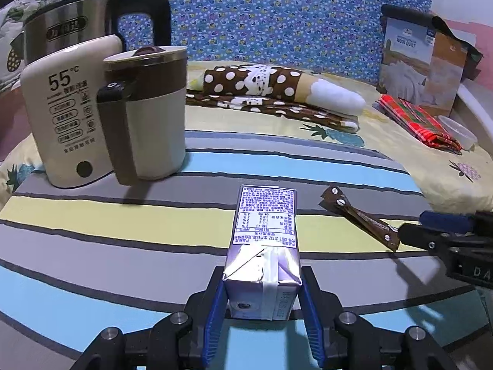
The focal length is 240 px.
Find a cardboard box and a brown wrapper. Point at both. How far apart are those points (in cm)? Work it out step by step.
Cardboard box: pixel (262, 279), depth ≈ 10.4 cm
Brown wrapper: pixel (384, 232), depth ≈ 21.0 cm
Gap across the image ≈ 11.7 cm
Depth gap = 21.0 − 10.4 = 10.6 cm
Straight-line distance = √(gap across the image² + depth gap²) = √(11.7² + 10.6²) = 15.8 cm
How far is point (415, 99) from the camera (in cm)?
90.8
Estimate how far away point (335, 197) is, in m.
0.234
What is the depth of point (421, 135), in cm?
64.7
